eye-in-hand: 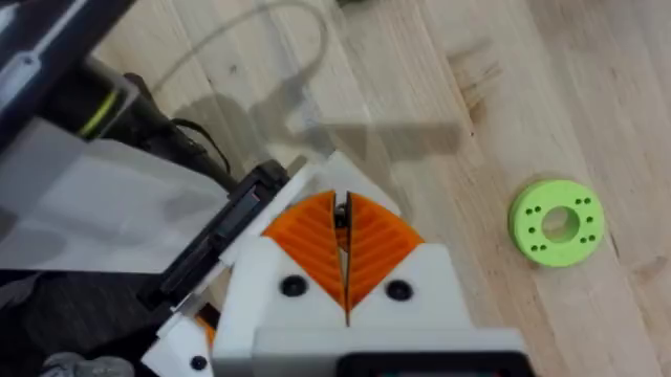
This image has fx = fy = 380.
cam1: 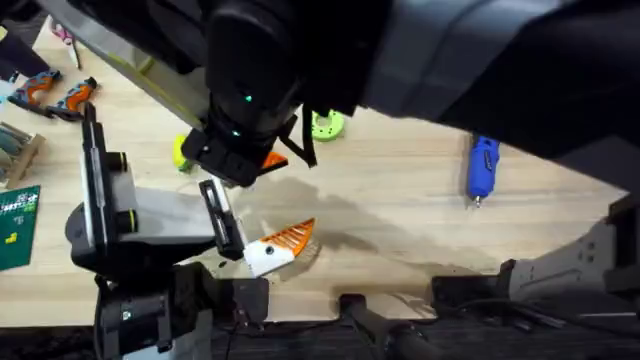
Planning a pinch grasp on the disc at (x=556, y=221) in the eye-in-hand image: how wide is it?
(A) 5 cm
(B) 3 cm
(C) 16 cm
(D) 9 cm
D
